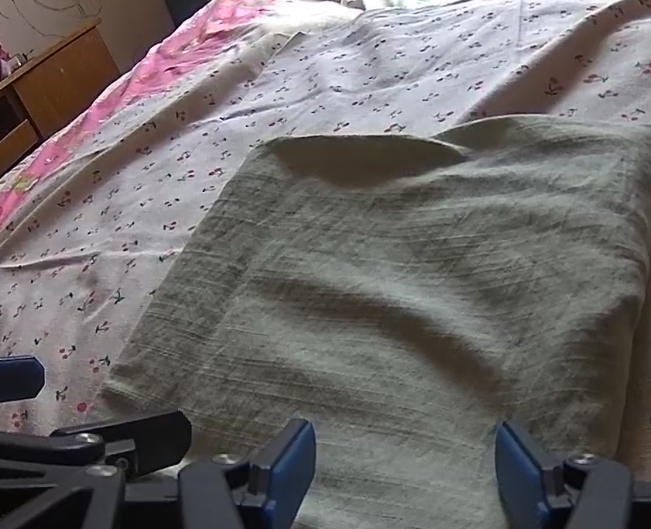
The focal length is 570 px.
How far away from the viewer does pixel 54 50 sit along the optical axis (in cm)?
141.3

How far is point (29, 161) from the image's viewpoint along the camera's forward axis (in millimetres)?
952

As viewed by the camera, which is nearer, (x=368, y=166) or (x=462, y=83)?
(x=368, y=166)

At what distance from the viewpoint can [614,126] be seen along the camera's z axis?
0.743ft

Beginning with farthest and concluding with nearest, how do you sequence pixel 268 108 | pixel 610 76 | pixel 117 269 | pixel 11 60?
pixel 11 60
pixel 268 108
pixel 117 269
pixel 610 76

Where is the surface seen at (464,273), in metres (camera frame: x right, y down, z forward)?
(0.052, 0.003, 0.214)

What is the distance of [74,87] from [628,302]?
1641 mm

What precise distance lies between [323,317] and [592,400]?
11.0cm

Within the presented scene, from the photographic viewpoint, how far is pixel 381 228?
9.86 inches

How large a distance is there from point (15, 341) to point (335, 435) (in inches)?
11.40

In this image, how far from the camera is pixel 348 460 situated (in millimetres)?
175

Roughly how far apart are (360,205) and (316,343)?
0.251 ft

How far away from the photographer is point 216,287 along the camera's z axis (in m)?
0.254

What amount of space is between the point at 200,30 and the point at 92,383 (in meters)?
1.058

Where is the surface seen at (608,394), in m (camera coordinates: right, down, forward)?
(0.080, 0.037, 0.147)

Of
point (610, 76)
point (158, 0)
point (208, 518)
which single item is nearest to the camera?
point (208, 518)

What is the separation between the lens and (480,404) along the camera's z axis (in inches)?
6.90

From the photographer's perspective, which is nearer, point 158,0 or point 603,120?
point 603,120

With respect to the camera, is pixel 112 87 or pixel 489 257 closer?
pixel 489 257

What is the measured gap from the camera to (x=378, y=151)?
27.9cm

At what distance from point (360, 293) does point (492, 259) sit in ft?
0.171

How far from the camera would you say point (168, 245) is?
0.394 metres

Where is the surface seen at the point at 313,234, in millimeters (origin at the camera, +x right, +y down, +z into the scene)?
(-6, -14, 260)
